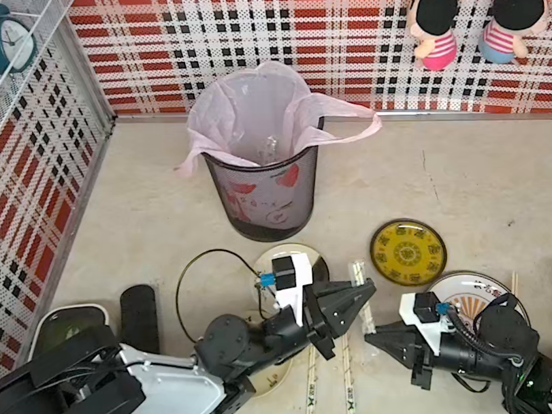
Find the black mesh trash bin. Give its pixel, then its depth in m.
(265, 202), 0.891 m
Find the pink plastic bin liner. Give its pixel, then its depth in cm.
(267, 114), 96.4 cm
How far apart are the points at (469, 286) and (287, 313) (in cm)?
42.6
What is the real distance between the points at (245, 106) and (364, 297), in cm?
45.2
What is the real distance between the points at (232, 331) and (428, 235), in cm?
52.4
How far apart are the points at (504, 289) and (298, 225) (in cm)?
41.3
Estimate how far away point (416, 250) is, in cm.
99.3
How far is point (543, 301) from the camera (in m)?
0.939
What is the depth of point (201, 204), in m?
1.075
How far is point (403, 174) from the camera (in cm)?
112.5
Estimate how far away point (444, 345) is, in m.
0.685
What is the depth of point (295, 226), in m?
1.013
